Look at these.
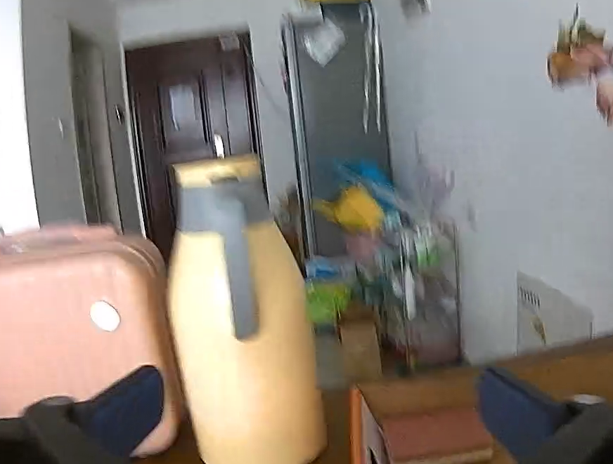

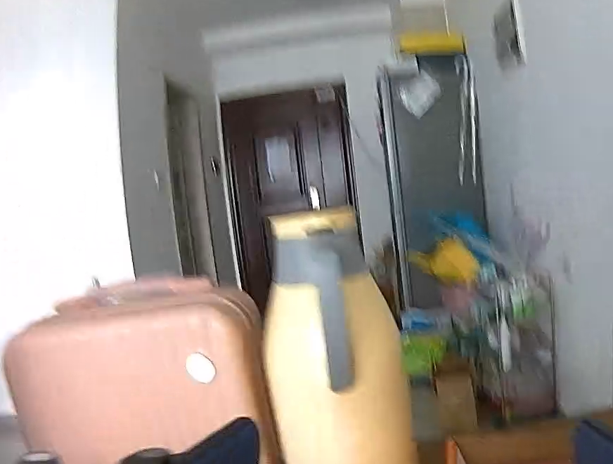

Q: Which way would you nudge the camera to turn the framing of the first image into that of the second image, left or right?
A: left
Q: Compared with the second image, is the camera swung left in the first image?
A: no
